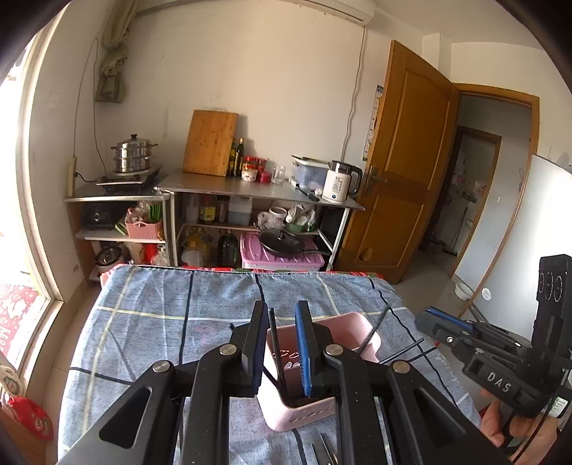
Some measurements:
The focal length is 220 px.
Q: distance from camera to the pink utensil holder at <352, 334>?
A: 29.8 cm
Q: which one is more distant the wooden door at <400, 161> or the blue checked tablecloth at <160, 322>
A: the wooden door
Q: Say the depth of the surface at <229, 101>.
A: 118.9 cm
Q: Looking at this photo, is the surface at <152, 172> or the surface at <370, 215> farther from where the picture was taken?
A: the surface at <370, 215>
Q: Check which of the surface at <326, 432> and the surface at <168, 259> is farther from the camera.
A: the surface at <168, 259>
